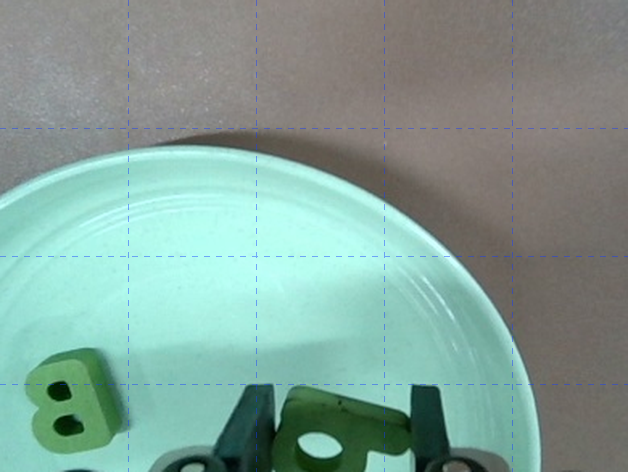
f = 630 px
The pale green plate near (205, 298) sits 0.204 m from the camera.
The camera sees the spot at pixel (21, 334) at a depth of 0.211 m.
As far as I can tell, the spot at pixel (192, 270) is 0.202 m from the camera.
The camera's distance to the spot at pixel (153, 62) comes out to 0.190 m.
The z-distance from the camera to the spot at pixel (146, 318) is 0.208 m.
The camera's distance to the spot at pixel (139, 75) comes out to 0.192 m.
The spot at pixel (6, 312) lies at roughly 0.207 m from the camera.
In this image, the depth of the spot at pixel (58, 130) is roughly 0.198 m.
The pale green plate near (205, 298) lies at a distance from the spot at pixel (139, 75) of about 0.072 m.
